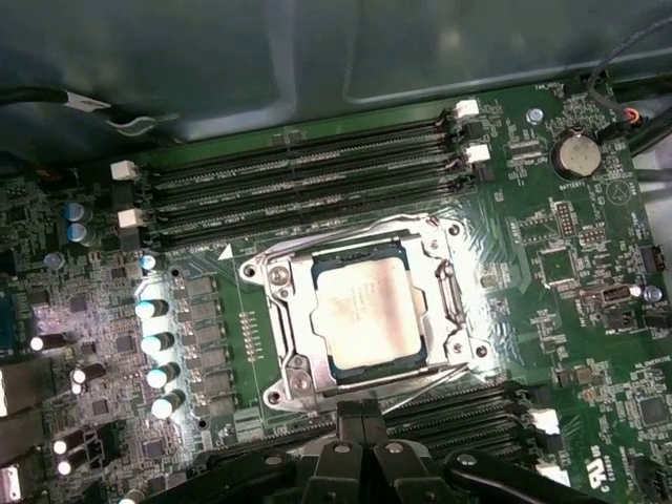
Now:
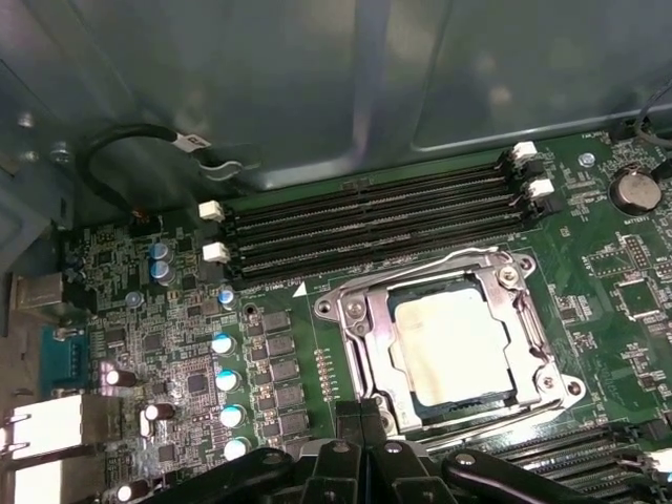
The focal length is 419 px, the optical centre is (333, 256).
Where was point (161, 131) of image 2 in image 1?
[48, 95]
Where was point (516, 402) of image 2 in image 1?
[425, 365]
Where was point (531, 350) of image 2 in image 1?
[447, 317]
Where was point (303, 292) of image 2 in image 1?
[229, 255]
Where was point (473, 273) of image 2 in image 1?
[399, 240]
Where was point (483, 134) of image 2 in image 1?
[427, 85]
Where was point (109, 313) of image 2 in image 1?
[30, 274]
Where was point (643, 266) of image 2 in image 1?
[568, 234]
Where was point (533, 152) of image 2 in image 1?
[475, 112]
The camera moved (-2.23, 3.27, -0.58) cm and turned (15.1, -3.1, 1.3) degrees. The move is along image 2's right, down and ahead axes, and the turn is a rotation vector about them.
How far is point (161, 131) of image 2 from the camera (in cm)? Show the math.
Same point in image 1: (48, 95)
Lens distortion: small
Corrected for the turn = (48, 95) rotated by (-15.1, 3.1, -1.3) degrees = (93, 221)
Disparity in y = 221 - 131 = 90 px
Pixels from centre = 221 - 256 = -35 px
Depth = (focal length · move down - pixels from centre · move ahead) / disparity = (419 · 3.27 - (-35) · (-0.58)) / 90 = (1370.13 - 20.3) / 90 = 1349.83 / 90 = 15.0 cm
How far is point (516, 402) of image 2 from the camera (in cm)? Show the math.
Same point in image 1: (425, 365)
Lens distortion: small
Corrected for the turn = (425, 365) rotated by (-15.1, 3.1, -1.3) degrees = (465, 495)
Disparity in y = 495 - 402 = 93 px
Pixels from centre = 495 - 256 = 239 px
Depth = (focal length · move down - pixels from centre · move ahead) / disparity = (419 · 3.27 - 239 · (-0.58)) / 93 = (1370.13 - (-138.62)) / 93 = 1508.75 / 93 = 16.2 cm
